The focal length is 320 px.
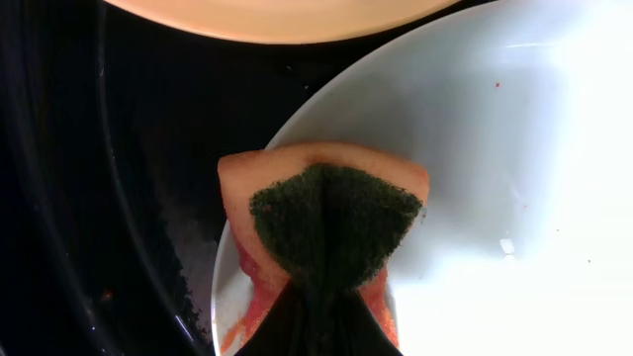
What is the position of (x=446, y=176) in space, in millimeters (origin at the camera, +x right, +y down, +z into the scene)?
(39, -1, 98)

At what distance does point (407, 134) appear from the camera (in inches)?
3.79

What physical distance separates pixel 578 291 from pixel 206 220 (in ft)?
0.402

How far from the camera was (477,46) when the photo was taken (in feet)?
0.282

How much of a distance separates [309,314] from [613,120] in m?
0.098

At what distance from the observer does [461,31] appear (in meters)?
0.084

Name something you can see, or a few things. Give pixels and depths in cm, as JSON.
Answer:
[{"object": "orange sponge", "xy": [326, 214], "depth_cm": 8.6}]

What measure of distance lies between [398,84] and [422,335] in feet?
0.274

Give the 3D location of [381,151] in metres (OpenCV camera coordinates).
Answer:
(0.019, -0.008, 0.096)

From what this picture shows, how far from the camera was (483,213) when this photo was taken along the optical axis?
10.0 cm

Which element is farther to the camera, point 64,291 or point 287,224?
point 64,291

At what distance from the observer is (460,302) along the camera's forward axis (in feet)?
0.351

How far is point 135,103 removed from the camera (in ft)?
0.347

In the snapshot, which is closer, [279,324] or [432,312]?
[279,324]

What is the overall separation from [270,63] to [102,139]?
59mm

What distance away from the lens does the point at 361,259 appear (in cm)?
8.5

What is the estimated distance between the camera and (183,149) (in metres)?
0.102
